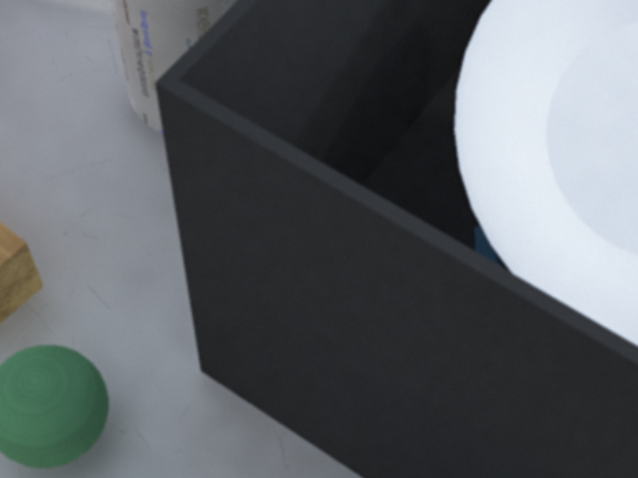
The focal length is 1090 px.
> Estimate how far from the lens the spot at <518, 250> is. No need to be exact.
34 cm
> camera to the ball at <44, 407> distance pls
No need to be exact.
36 cm
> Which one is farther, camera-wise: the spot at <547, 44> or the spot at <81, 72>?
the spot at <81, 72>
